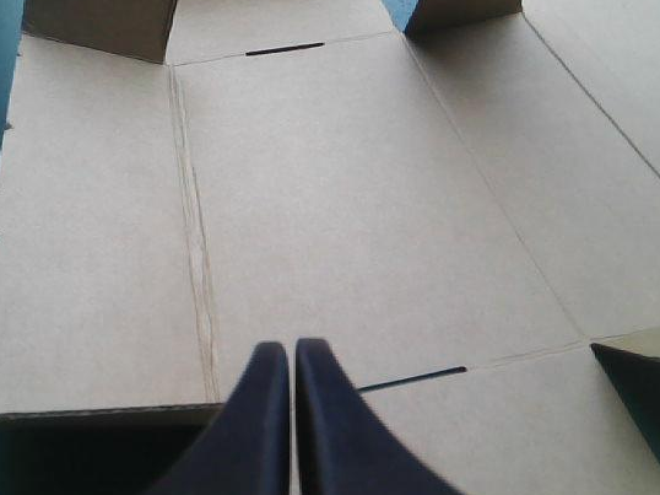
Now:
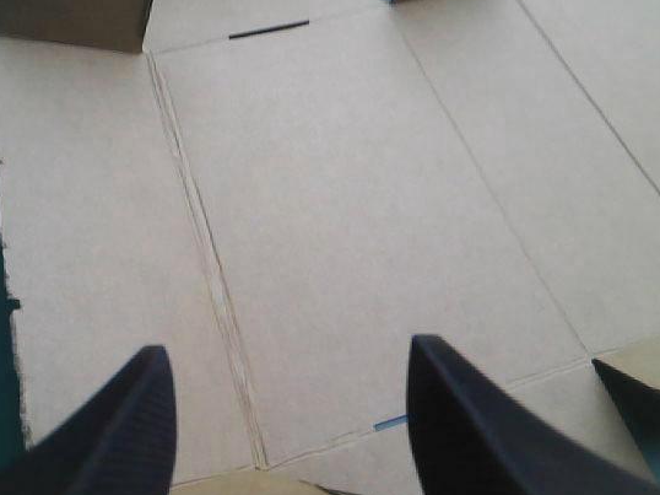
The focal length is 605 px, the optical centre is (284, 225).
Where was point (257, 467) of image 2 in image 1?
hidden
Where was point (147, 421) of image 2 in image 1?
on the gripper
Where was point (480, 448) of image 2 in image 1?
on the gripper
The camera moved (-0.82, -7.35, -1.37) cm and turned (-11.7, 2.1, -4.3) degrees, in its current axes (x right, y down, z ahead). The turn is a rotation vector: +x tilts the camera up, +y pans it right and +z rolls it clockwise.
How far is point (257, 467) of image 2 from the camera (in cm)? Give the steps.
In image 1: hidden, so can't triangulate
Depth ≈ 28.8 cm
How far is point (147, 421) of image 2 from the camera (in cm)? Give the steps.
In image 1: it moves with the camera, so can't triangulate
Depth ≈ 9.8 cm
